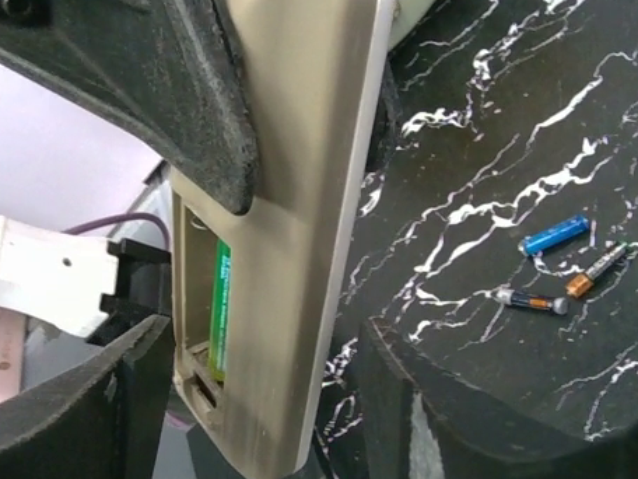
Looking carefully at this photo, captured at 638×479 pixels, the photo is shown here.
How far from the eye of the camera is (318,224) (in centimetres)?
10.7

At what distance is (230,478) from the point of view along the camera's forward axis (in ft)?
1.622

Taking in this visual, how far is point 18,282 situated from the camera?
407 millimetres

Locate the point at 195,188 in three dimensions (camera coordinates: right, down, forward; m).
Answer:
(-0.025, -0.010, 0.121)

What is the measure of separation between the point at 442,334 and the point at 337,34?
35.4 cm

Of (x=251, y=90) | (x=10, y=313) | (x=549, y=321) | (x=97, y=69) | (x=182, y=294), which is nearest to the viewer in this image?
(x=251, y=90)

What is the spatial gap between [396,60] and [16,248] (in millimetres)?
363

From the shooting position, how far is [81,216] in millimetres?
791

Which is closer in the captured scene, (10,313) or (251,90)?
(251,90)

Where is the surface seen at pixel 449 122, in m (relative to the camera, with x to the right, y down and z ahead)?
(0.104, -0.093, 0.492)

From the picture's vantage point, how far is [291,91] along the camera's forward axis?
0.312ft

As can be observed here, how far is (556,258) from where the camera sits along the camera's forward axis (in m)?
0.389

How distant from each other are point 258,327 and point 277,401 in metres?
0.020

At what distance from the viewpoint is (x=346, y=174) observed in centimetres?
10.3

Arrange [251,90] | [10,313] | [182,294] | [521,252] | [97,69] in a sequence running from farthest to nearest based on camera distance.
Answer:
[10,313]
[521,252]
[182,294]
[97,69]
[251,90]

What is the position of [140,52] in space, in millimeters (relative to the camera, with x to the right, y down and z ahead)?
(-31, -32, 104)

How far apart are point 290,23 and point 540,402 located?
1.071 feet

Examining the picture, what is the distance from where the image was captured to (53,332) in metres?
0.825

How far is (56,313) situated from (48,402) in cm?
37.2

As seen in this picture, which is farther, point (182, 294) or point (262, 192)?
point (182, 294)

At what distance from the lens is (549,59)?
454 mm

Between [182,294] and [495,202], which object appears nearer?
[182,294]

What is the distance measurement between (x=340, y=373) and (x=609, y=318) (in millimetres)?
196
